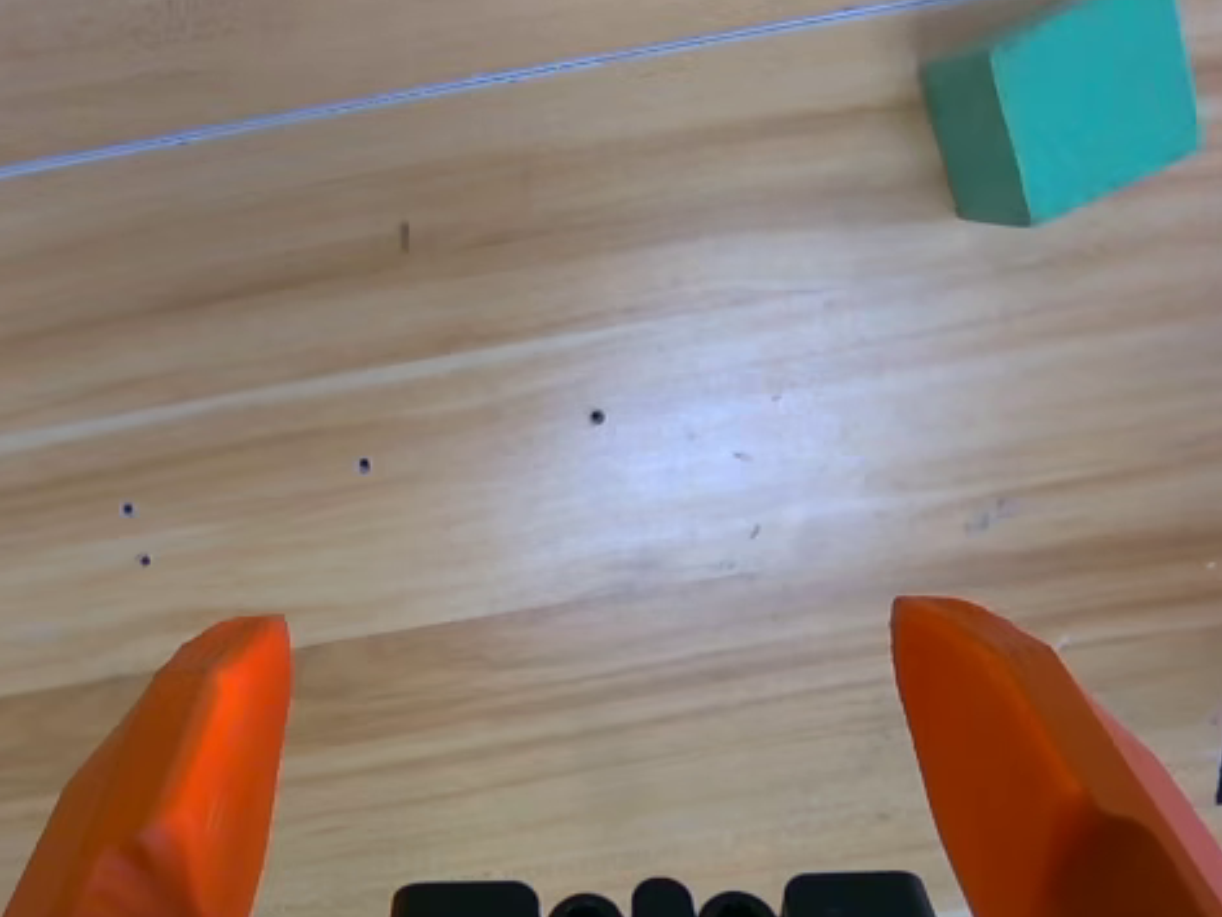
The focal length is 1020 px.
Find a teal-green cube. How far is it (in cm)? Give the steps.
Location: (1065, 133)
Opposite edges: (1033, 22), (1107, 193)
Span in the image = √((1107 − 1033)² + (193 − 22)²) = 186 px
True span ≈ 4.1 cm
Depth = focal length × true span ÷ span in the image = 1020 × 4.1 ÷ 186 = 22.5 cm
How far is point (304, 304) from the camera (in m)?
0.273
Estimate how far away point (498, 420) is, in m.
0.287
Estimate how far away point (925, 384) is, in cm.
28.6
